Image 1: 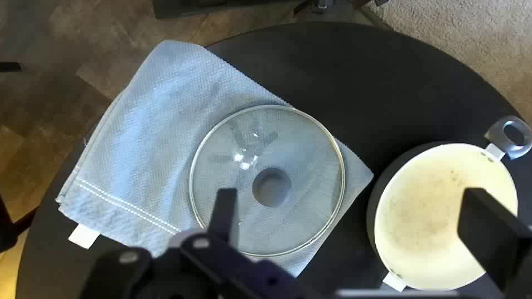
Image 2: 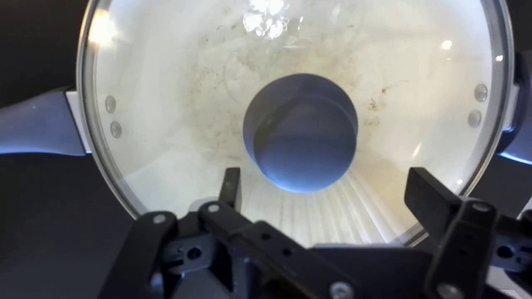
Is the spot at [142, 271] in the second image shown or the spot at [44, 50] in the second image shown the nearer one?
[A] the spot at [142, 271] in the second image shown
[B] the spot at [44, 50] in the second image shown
[A]
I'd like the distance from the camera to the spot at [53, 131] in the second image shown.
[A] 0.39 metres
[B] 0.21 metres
[B]
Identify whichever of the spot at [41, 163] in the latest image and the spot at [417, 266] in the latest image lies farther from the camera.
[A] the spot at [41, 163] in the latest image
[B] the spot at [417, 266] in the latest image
[A]
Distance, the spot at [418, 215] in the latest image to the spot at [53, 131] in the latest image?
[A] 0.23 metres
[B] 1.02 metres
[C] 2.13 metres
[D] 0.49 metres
[A]
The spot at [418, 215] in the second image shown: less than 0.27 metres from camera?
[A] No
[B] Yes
[B]
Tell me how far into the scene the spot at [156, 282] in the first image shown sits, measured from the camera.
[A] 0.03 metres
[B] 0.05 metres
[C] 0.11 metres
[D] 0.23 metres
[C]
